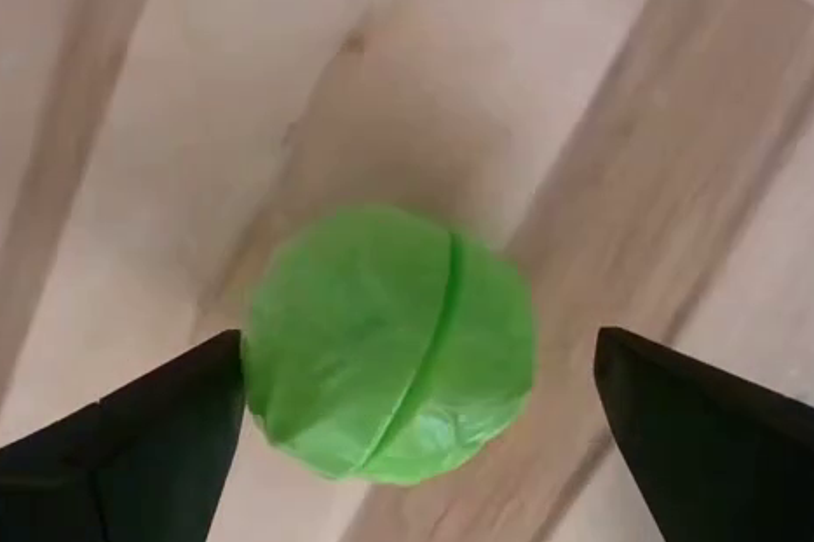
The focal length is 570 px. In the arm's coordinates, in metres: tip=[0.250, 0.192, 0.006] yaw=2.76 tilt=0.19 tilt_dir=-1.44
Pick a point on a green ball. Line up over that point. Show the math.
Green ball: at (391, 342)
Going straight down, the gripper lands at: (429, 350)
Error right in the picture ≈ -0.007 m
Error up in the picture ≈ 0.008 m
Picture right, in the arm's axes = (cos(yaw), sin(yaw)) = (cos(2.76), sin(2.76)) = (-0.928, 0.372)
Picture up, in the arm's axes = (-sin(yaw), cos(yaw)) = (-0.372, -0.928)
Move = error right × picture right + error up × picture up = -0.007 × (-0.928, 0.372) + 0.008 × (-0.372, -0.928) = (0.004, -0.010) m
New position = tip + move = (0.250, 0.192) + (0.004, -0.010) = (0.254, 0.182) m
Length of the move = √(0.004² + (-0.010)²) = 0.011 m
Lined up already (within 0.02 m)? 0.011 < 0.02, so yes
